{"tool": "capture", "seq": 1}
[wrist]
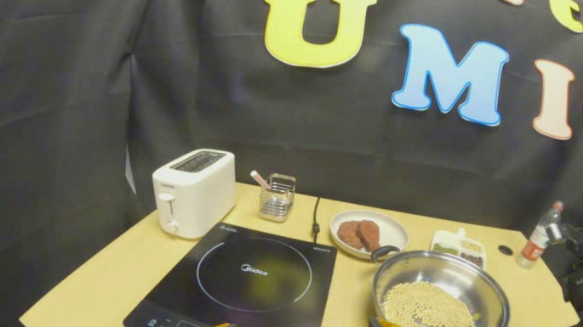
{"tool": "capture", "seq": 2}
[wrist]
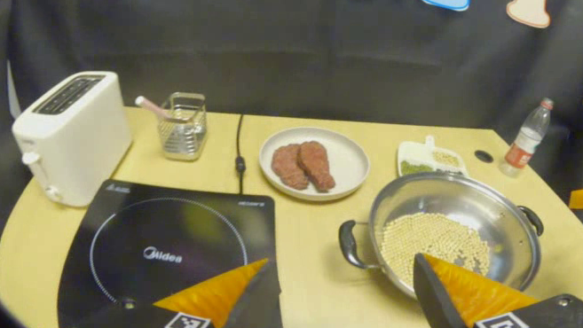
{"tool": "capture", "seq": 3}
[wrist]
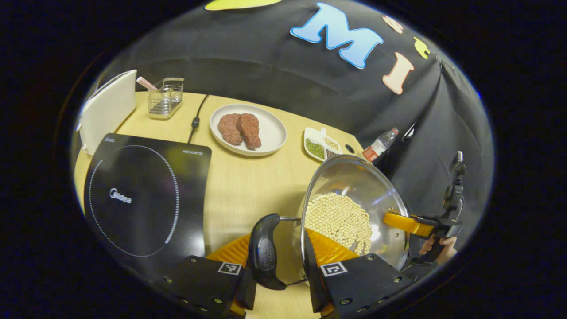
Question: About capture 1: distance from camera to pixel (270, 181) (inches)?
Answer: ~29.4 in.

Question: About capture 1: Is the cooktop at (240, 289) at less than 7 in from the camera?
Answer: Nope.

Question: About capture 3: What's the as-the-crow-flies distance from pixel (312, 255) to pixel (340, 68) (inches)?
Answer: ~20.8 in.

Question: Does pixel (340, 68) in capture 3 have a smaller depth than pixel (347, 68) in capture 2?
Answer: Yep.

